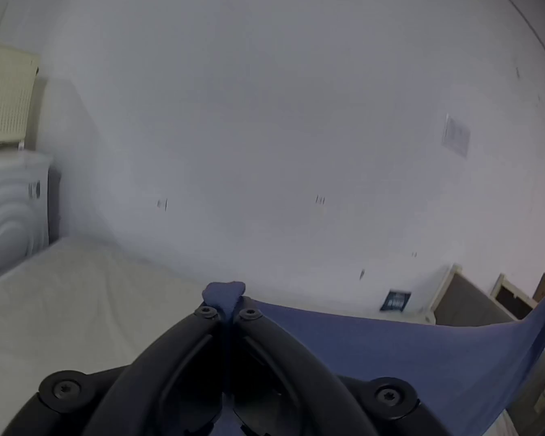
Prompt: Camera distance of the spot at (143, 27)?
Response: I'd estimate 66.5 cm.

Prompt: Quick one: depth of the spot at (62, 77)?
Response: It's about 67.7 cm away.

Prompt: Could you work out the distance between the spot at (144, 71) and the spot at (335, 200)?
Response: I'd say 99.5 cm.

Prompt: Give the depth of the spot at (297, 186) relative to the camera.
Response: The camera is 92.9 cm from the spot at (297, 186).

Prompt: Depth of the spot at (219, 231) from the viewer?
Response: The depth is 96.1 cm.

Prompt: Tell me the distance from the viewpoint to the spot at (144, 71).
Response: 73.7 cm or so.

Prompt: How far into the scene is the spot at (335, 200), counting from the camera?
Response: About 95.9 cm from the camera.

